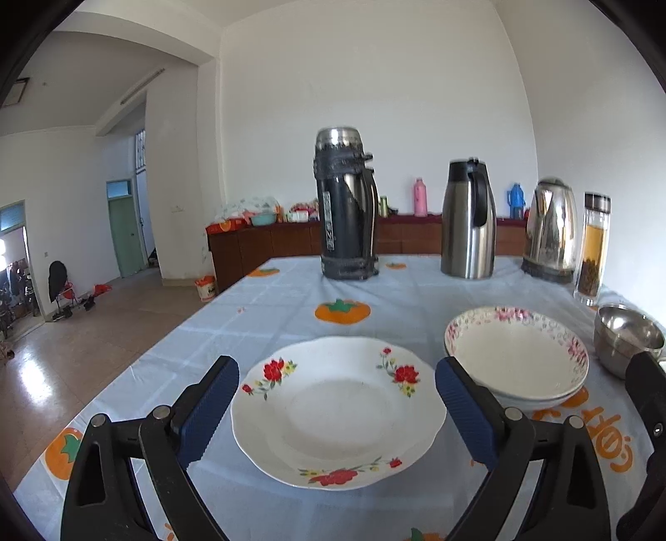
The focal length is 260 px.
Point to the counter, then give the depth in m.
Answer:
(283, 299), 0.475 m

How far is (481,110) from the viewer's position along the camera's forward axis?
1.857m

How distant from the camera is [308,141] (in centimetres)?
238.7

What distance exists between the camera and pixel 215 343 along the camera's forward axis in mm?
337

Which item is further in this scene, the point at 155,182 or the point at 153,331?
the point at 155,182

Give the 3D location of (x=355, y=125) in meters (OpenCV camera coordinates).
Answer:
(0.202, -1.643, 2.230)

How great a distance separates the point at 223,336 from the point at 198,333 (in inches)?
2.07

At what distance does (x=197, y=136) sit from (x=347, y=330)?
3.498 m

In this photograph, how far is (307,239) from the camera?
92.38 inches

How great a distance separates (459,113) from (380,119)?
843 mm

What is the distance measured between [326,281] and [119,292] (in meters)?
4.828

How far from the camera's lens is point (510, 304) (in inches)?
14.65

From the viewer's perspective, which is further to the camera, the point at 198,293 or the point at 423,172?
the point at 198,293

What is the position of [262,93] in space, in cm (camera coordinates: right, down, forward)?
(-85.2, -224.1, 225.8)

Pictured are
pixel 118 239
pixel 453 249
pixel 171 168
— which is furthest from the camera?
pixel 118 239

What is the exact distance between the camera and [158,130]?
2.615m

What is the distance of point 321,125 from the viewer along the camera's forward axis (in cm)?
229.9

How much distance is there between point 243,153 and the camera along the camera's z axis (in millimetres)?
2572
